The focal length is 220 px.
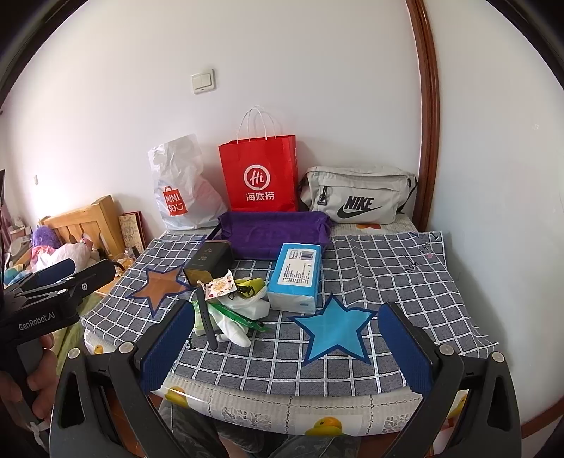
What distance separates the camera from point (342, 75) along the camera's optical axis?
0.569m

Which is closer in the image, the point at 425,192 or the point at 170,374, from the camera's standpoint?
the point at 170,374

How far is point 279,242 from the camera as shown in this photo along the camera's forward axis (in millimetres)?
618

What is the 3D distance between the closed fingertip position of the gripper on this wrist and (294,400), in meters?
0.248

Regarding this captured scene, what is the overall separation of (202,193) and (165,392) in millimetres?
582

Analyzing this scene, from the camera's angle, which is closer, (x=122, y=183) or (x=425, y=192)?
(x=425, y=192)

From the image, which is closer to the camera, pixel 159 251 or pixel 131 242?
pixel 159 251

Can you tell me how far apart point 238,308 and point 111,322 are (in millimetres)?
352

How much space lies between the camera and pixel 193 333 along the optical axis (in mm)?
375

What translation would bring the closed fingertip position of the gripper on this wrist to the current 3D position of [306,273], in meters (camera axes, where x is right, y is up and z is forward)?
(0.039, -0.030, 0.297)

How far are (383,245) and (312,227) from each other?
0.738 feet

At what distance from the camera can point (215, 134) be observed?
2.344ft

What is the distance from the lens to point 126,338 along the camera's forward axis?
0.345m

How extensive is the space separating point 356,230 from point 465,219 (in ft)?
1.202

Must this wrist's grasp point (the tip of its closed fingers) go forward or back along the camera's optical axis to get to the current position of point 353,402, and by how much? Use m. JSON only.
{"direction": "forward", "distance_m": 0.120}

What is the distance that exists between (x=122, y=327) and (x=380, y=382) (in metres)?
0.543

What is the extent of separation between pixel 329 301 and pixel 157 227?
93.3 centimetres

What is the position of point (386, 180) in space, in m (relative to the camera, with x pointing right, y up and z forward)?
(0.323, 0.192, 0.631)

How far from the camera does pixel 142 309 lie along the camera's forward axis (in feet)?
1.389

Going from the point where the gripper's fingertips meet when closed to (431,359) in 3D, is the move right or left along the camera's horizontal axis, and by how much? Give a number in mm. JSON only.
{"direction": "right", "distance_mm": 54}

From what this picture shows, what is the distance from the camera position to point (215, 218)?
28.58 inches

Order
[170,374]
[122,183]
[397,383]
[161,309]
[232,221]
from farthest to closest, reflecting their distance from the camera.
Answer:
[122,183] > [232,221] > [161,309] > [170,374] > [397,383]

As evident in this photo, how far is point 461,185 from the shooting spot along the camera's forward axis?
19.67 inches

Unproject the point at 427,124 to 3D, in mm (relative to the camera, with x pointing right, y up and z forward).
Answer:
(507, 415, 578)

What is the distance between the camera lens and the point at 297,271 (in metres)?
0.432

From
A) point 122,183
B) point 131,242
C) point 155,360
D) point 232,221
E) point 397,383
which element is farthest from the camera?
point 131,242

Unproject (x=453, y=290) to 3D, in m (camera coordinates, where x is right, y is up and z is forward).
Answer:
(0.392, -0.118, 0.391)
